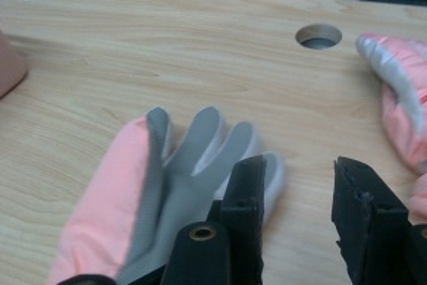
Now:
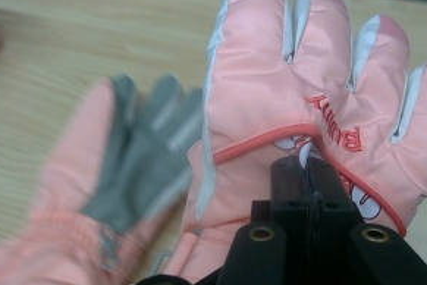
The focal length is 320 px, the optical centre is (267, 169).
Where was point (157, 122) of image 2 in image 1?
[199, 164]
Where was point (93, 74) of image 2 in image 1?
[121, 105]
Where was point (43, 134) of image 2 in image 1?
[66, 177]
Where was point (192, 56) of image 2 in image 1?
[232, 82]
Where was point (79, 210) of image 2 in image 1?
out of view
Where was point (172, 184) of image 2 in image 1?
hidden
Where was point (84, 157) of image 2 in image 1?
[114, 216]
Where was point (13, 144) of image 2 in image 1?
[33, 189]
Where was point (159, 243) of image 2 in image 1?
out of view
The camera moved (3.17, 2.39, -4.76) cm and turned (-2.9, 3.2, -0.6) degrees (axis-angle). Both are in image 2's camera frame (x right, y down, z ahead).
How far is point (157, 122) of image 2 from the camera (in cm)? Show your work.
Match in image 1: (199, 164)
Lens distortion: small
Without the rotation = (199, 164) rotated by (2.9, -3.2, 0.6) degrees = (180, 147)
Shift in y = 147 - 122 = 25 px
Pixels from centre = 147 - 169 = -22 px
Depth = (focal length * move down - pixels from centre * move ahead) / shift = (320 * 2.39 - (-22) * (-4.76)) / 25 = (764.8 - 104.72) / 25 = 660.08 / 25 = 26.4 cm
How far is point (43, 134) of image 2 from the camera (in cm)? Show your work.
Match in image 1: (66, 177)
Lens distortion: small
Without the rotation = (66, 177) rotated by (2.9, -3.2, 0.6) degrees = (40, 159)
Shift in y = 159 - 134 = 25 px
Pixels from centre = 159 - 169 = -10 px
Depth = (focal length * move down - pixels from centre * move ahead) / shift = (320 * 2.39 - (-10) * (-4.76)) / 25 = (764.8 - 47.6) / 25 = 717.2 / 25 = 28.7 cm
